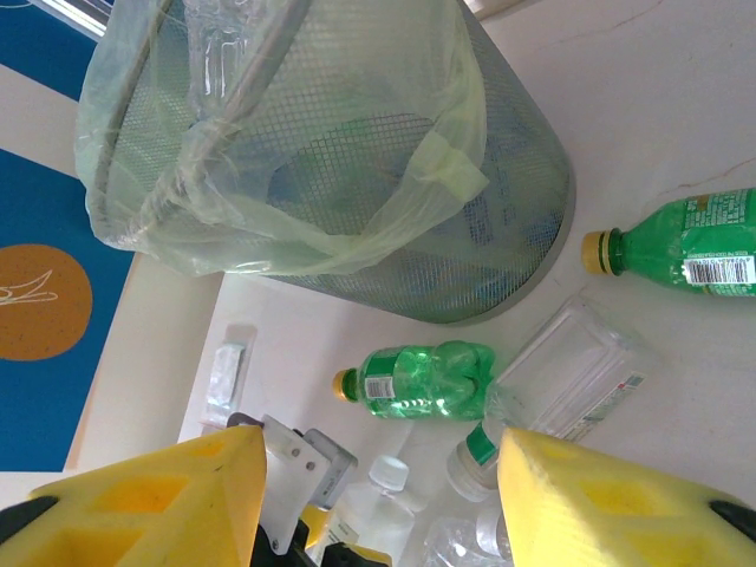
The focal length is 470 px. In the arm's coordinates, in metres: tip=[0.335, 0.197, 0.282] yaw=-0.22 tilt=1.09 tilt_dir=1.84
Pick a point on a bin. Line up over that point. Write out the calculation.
Bin: pixel (354, 154)
Spot straight below the gripper: (683, 482)
Gap right in the picture ≈ -0.054 m
Gap up in the picture ≈ 0.133 m
Picture right, in the arm's axes = (cos(yaw), sin(yaw)) = (cos(-0.22), sin(-0.22)) = (0.976, -0.218)
Picture up, in the arm's axes = (-sin(yaw), cos(yaw)) = (0.218, 0.976)
Move = gap right · picture right + gap up · picture up = -0.054 · (0.976, -0.218) + 0.133 · (0.218, 0.976) = (-0.024, 0.142) m
Target = tip + move = (0.335, 0.197) + (-0.024, 0.142) = (0.311, 0.339) m
Distance to move = √((-0.024)² + 0.142²) = 0.144 m
Lined up already (within 0.02 m)? 0.144 ≥ 0.02, so no
